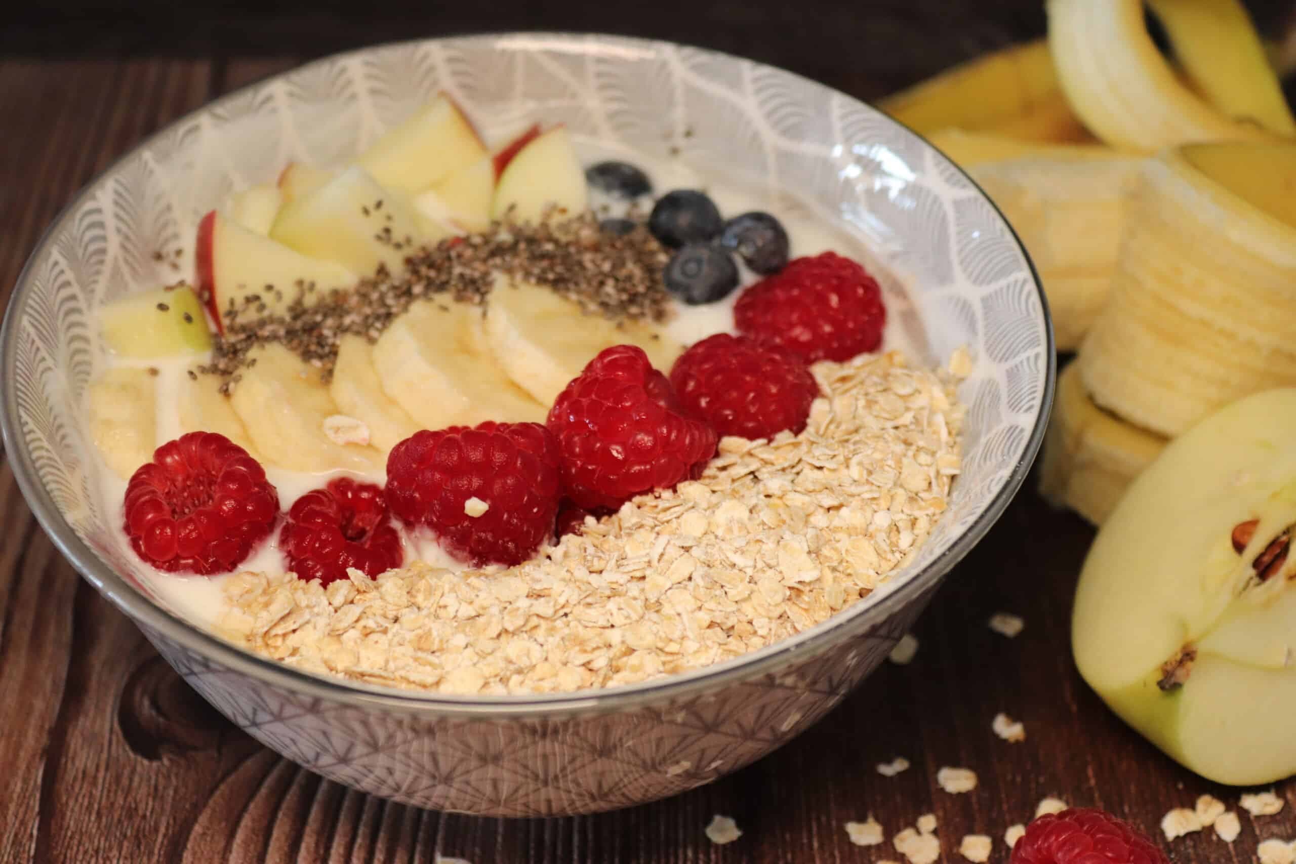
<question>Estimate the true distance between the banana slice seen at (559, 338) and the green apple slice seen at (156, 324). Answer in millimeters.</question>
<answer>about 61 mm</answer>
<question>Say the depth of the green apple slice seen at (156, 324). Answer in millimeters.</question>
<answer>about 305 mm</answer>
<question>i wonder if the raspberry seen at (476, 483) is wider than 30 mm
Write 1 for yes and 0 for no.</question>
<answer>0</answer>
